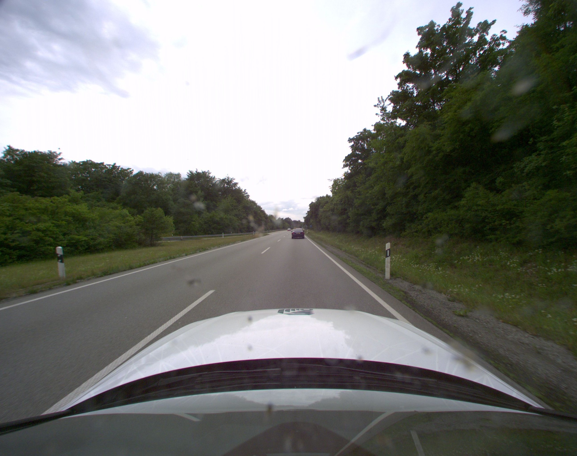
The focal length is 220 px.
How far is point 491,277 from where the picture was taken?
21.0 ft

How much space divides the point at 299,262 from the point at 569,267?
777 centimetres

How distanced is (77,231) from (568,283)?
28362 millimetres

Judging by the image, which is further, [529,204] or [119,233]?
[119,233]

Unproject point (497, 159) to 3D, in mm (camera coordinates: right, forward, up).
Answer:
(8707, 9164, 2816)

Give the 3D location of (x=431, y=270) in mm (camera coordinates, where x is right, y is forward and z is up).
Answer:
(5044, 7821, -1573)

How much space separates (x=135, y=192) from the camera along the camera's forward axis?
4853cm

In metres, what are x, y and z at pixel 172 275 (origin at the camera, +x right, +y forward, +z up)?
(-4.02, 7.25, -1.62)

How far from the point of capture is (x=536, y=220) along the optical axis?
593cm

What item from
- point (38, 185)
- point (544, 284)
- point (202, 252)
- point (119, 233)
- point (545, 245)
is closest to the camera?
point (544, 284)

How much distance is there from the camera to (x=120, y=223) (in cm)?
2279

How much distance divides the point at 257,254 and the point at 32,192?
189ft

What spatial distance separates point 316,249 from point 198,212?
5816 centimetres

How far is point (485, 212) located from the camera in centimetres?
809

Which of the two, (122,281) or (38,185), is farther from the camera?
(38,185)

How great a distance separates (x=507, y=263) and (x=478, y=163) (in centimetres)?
530

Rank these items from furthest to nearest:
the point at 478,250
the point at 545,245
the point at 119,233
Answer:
the point at 119,233 → the point at 478,250 → the point at 545,245

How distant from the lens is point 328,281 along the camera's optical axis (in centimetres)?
604

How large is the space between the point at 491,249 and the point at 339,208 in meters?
21.8

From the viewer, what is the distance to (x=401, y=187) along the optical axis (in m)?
13.6

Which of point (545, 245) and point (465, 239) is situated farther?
point (465, 239)

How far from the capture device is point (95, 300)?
4.81 m

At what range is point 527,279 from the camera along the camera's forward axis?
18.5 feet
